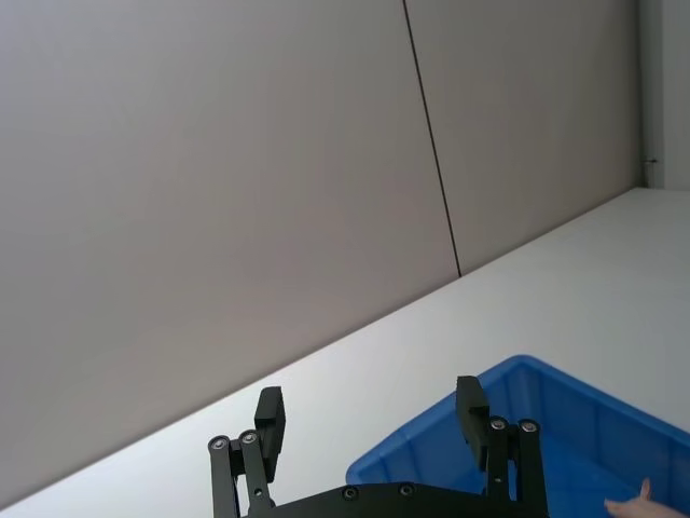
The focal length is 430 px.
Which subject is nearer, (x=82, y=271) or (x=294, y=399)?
(x=82, y=271)

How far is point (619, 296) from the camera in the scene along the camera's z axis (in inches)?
19.52

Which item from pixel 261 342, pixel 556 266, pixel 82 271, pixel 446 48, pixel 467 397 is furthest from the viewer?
pixel 556 266

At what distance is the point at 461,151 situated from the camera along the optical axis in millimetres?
602

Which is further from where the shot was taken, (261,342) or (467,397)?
(261,342)

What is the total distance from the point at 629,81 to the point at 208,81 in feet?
2.22

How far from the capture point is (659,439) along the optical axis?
0.25 meters

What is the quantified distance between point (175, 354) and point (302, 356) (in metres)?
0.16

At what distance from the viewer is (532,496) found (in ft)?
0.42

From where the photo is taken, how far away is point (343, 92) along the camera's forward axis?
51.3 centimetres

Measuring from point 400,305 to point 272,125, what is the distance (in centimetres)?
30.0

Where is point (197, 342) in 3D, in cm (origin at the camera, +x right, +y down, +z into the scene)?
(-17.0, 10.3, 48.4)

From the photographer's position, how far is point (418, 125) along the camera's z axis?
0.56 meters

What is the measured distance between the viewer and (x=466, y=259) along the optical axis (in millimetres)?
645

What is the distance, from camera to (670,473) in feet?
0.82

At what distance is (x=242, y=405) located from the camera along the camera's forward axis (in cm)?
48.5

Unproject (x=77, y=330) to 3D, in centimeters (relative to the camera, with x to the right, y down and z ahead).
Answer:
(-27.4, 7.9, 42.7)

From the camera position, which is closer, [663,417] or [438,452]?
[438,452]

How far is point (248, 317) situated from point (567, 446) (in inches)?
13.74

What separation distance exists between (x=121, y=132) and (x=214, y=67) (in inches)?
4.60

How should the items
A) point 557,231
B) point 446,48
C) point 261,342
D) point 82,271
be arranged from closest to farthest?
1. point 82,271
2. point 261,342
3. point 446,48
4. point 557,231

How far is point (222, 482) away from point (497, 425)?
0.324 feet

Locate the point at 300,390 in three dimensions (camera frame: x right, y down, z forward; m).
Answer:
(-0.053, 0.156, 0.483)
